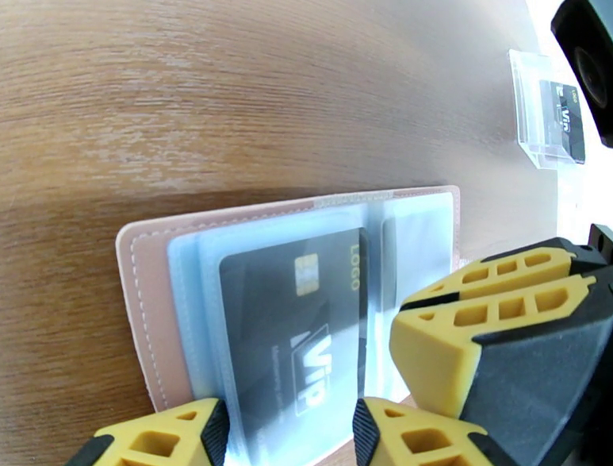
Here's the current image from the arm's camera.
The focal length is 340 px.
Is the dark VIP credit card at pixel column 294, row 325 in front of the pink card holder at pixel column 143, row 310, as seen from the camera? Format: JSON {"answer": false}
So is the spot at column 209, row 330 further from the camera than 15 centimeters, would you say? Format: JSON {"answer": false}
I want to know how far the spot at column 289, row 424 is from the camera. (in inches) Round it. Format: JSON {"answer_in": 4}
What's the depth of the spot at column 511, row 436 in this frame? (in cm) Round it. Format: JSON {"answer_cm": 6}
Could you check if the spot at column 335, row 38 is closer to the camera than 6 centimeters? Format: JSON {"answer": false}
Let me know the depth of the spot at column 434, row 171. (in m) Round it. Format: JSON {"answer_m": 0.15}
